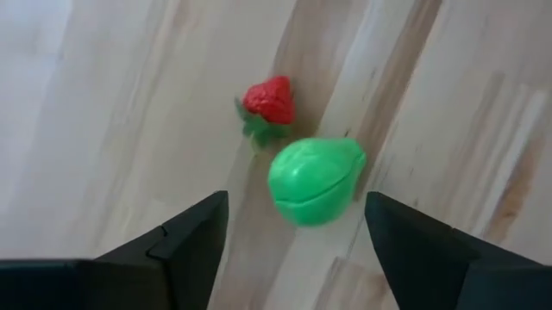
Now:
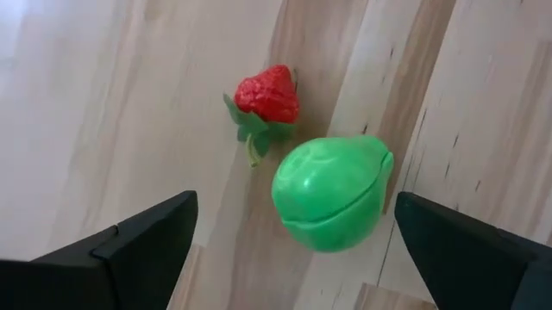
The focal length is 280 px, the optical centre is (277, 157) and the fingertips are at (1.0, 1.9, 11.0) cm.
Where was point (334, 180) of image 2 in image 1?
[316, 172]
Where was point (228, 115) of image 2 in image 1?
[237, 114]
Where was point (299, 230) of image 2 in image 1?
[287, 208]
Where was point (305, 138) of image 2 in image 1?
[298, 136]
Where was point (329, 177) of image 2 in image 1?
[313, 169]
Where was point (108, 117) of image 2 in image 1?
[135, 110]
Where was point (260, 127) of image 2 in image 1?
[263, 126]
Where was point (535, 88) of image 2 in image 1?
[485, 111]
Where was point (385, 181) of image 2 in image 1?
[357, 175]
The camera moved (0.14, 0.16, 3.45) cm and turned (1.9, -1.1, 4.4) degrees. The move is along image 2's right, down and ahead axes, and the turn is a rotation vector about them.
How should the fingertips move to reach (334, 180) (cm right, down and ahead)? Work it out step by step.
Same point in image 1: (316, 172)
Lens distortion: small
With the camera's turn undone = (316, 172) rotated by (-1.9, 1.1, -4.4) degrees = (323, 178)
Parallax in x = 323 - 334 = -11 px
Pixels from centre = 323 - 277 = 46 px
Depth = (focal length * move right - pixels from centre * move ahead) / parallax = (280 * 0.14 - 46 * 3.45) / (-11) = (39.2 - 158.7) / (-11) = -119.5 / (-11) = 10.9 cm
Right of the camera = (x - centre x) * depth / focal length = (334 - 277) * 10.9 / 280 = 2.2 cm
Down from the camera = (y - centre y) * depth / focal length = (180 - 157) * 10.9 / 280 = 0.9 cm
Offset = (right, down, depth) - fingertips = (2.2, 0.9, 10.9) - (1.0, 1.9, 11.0) = (1.2, -1.0, -0.1) cm
Would closing now pinch that exact spot? yes
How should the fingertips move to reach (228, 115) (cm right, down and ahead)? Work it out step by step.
Same point in image 1: (237, 114)
Lens distortion: small, but the parallax is too slight for a reliable depth
Estimated depth ≈ 15.5 cm
Right of the camera = (x - centre x) * depth / focal length = (228 - 277) * 15.5 / 280 = -2.7 cm
Down from the camera = (y - centre y) * depth / focal length = (115 - 157) * 15.5 / 280 = -2.3 cm
Offset = (right, down, depth) - fingertips = (-2.7, -2.3, 15.5) - (1.0, 1.9, 11.0) = (-3.7, -4.2, 4.5) cm
Would closing now pinch that exact spot? no
